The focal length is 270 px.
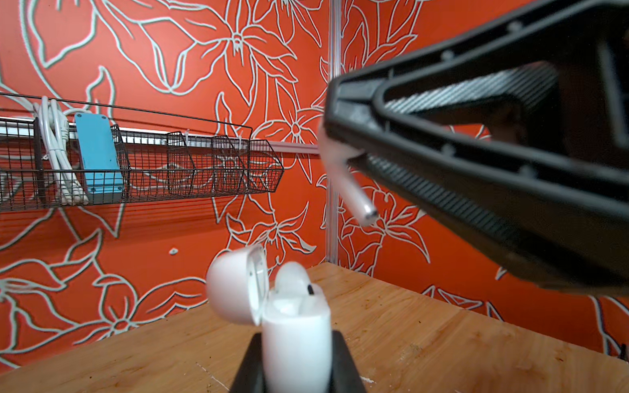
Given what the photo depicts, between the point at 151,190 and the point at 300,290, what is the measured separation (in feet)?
2.026

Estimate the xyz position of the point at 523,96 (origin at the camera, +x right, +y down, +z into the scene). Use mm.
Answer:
(67, -30, 92)

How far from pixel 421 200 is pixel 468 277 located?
809 millimetres

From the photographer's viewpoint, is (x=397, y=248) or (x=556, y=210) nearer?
(x=556, y=210)

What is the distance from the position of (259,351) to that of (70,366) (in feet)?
1.943

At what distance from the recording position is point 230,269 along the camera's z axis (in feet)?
0.277

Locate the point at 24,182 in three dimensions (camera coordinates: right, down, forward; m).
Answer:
(-0.517, -0.023, 0.441)

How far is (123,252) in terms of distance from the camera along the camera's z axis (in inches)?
22.21

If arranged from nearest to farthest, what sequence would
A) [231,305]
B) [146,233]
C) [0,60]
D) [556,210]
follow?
[556,210], [231,305], [0,60], [146,233]

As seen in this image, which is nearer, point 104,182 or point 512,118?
point 512,118

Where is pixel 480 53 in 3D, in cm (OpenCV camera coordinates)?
(4.1, -3.3, 7.0)

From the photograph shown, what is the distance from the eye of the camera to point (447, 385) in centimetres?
45.2

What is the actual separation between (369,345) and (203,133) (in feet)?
1.934

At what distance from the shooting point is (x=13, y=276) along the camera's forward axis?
441mm

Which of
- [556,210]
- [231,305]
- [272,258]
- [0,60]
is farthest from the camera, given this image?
[272,258]

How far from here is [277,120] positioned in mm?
844

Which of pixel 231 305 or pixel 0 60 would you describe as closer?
pixel 231 305

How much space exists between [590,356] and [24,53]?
112.8 centimetres

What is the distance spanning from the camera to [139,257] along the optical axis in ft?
1.930

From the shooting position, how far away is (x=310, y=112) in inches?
37.51

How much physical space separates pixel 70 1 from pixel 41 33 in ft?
0.263

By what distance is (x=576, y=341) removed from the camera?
63.3 centimetres

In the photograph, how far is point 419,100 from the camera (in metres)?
0.090
